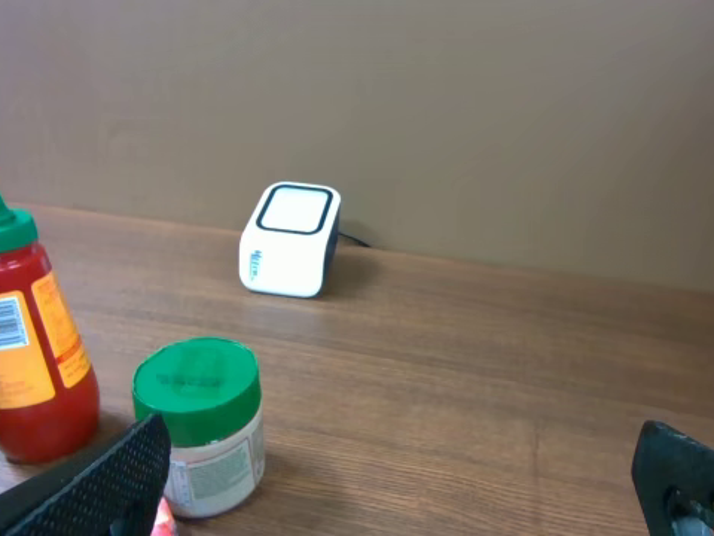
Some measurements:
By how much should the gripper move forward to bring its tips level with the jar near <195, 384>? Give it in mm. Format: JSON
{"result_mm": 132}
left shift needed to align gripper with the jar near <195, 384>? Format: JSON
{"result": true}
Is the bottle near <34, 386> to your left, gripper-wise? Format: JSON
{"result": true}
